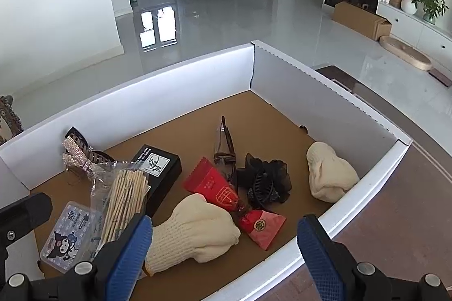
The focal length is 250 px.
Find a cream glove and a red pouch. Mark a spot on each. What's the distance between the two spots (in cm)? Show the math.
Cream glove: pixel (198, 230), depth: about 23.8 cm
Red pouch: pixel (259, 224), depth: about 27.6 cm
Difference across the image: about 6.6 cm
Depth difference = 27.6 - 23.8 = 3.8 cm
Total distance = sqrt(difference across the image^2 + depth difference^2) = sqrt(6.6^2 + 3.8^2) = 7.6 cm
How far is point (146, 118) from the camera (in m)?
0.385
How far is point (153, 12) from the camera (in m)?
2.690
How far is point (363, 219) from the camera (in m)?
0.276
